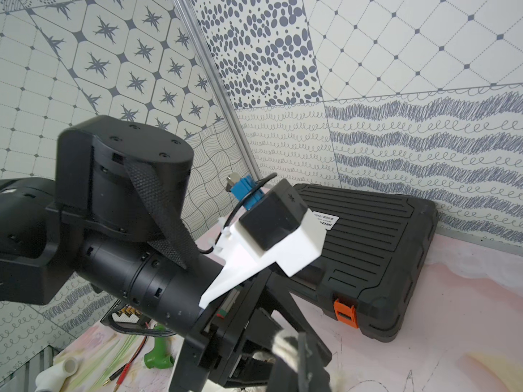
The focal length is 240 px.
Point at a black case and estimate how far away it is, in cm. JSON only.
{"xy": [366, 270], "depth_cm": 40.3}
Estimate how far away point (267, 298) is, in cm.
19.8
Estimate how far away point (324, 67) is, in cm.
51.0
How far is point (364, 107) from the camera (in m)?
0.498
